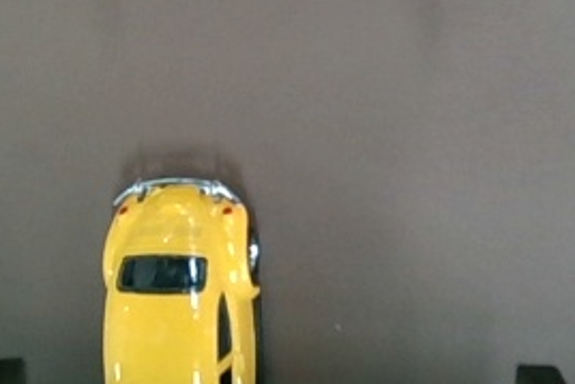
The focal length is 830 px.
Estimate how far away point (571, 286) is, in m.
0.26
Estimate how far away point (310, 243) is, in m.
0.27
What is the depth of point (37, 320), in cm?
28.0
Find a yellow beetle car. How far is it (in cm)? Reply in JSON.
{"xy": [183, 249], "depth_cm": 24.0}
